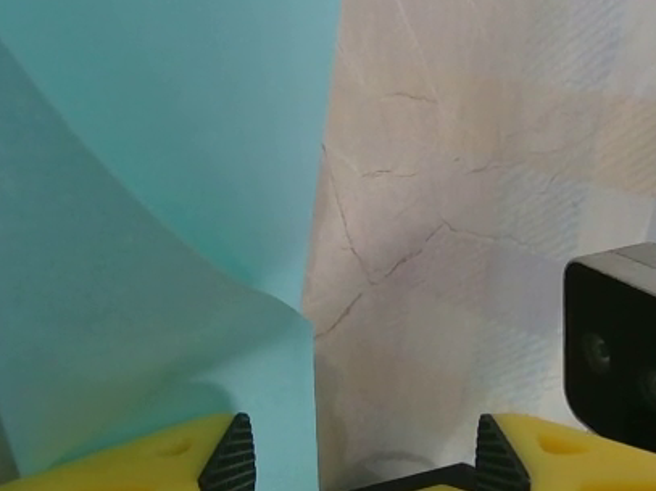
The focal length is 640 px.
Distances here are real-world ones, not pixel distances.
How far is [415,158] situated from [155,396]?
83 mm

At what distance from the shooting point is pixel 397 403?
0.585ft

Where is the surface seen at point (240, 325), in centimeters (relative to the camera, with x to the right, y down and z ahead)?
(-1.3, 1.2, 9.7)

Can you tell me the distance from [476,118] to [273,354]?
0.323 ft

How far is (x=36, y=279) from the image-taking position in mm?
75

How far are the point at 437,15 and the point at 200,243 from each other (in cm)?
7.8

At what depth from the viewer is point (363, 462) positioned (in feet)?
0.558

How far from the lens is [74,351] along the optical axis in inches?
3.19

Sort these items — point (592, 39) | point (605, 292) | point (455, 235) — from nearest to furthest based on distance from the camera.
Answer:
point (605, 292) → point (455, 235) → point (592, 39)

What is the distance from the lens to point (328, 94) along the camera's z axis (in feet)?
0.373

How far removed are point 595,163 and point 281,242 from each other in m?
0.234

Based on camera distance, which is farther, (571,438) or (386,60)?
(386,60)

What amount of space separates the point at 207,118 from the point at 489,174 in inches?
4.60

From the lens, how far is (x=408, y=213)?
0.500ft

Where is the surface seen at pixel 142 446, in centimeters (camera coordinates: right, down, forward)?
(-2.3, 2.5, 8.1)

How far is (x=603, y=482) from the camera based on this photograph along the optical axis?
6.9 cm

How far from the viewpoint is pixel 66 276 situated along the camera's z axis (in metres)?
0.078

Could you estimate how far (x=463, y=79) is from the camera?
157 mm

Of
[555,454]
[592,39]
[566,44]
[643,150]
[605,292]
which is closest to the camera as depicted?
[555,454]

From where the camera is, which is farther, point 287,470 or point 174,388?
point 287,470

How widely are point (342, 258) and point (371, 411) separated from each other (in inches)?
2.04

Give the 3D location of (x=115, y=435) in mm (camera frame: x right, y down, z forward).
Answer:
(-28, 25, 88)

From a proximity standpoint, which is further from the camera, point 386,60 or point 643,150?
point 643,150
